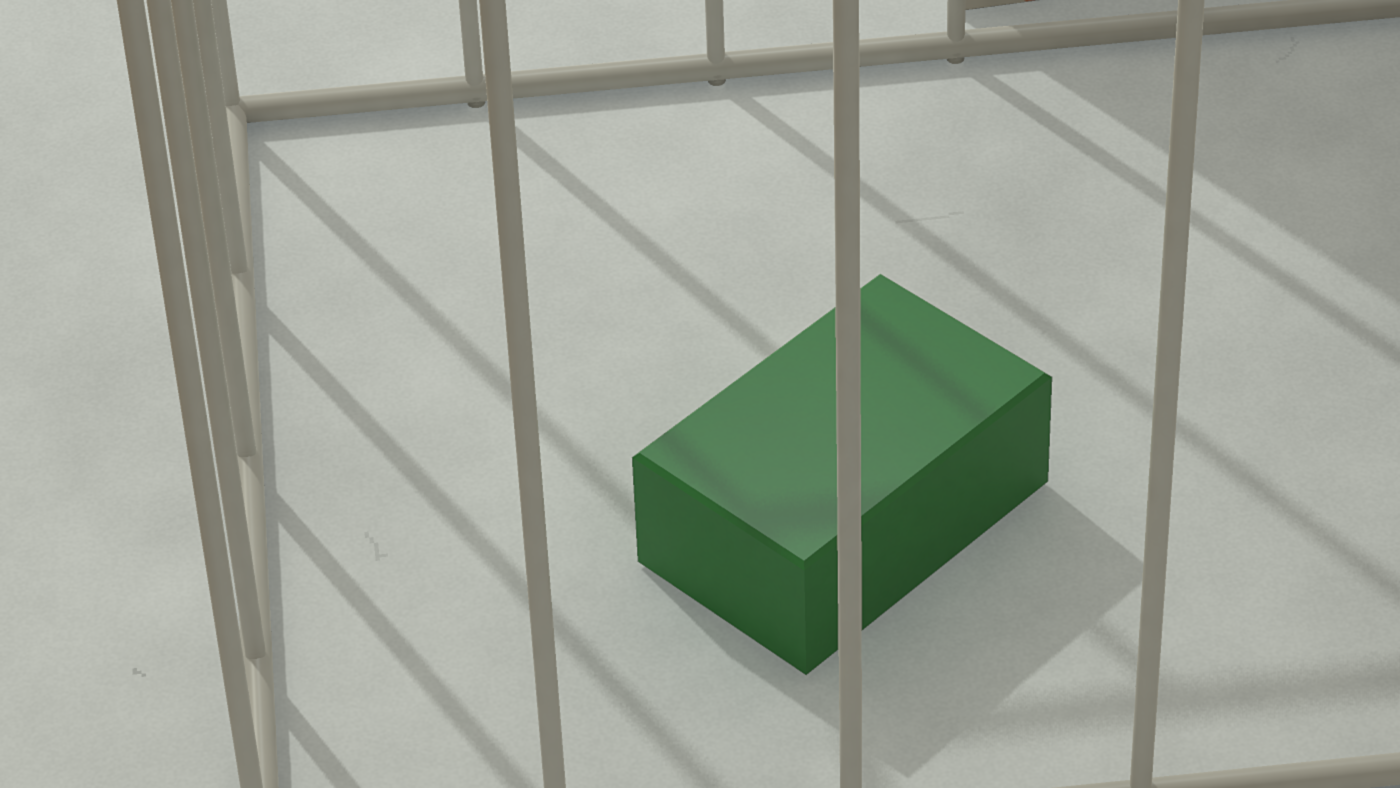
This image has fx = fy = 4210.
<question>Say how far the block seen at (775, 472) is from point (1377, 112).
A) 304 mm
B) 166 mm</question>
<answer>B</answer>
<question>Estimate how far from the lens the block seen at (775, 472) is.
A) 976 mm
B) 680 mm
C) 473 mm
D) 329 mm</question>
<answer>B</answer>
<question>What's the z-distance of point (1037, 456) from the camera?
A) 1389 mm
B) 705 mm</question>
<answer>B</answer>
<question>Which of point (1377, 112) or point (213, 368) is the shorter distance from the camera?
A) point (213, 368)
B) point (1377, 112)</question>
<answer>A</answer>
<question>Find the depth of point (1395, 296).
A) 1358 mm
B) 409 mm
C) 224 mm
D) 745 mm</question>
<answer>D</answer>
